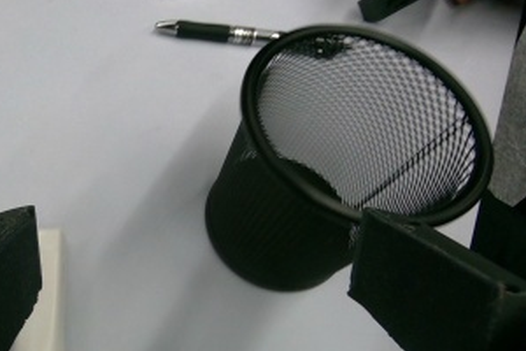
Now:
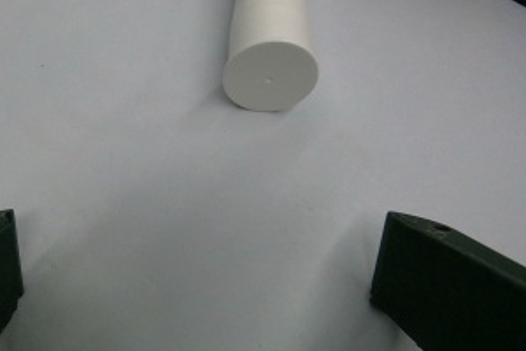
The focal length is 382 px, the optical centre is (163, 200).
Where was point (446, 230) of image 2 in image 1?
on the gripper
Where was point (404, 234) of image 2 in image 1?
on the gripper
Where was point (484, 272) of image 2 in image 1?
on the gripper
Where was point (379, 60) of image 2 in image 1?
out of view
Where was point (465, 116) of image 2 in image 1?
out of view
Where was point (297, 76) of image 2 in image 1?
out of view
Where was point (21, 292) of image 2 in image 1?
on the gripper
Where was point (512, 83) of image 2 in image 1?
out of view
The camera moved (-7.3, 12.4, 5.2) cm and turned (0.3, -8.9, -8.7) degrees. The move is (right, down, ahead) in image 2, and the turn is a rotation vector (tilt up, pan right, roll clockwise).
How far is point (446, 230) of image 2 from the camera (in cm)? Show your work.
In image 1: it moves with the camera, so can't triangulate
Depth by eye ≈ 7.5 cm
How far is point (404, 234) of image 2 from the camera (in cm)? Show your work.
In image 1: it moves with the camera, so can't triangulate
Depth by eye ≈ 7.8 cm
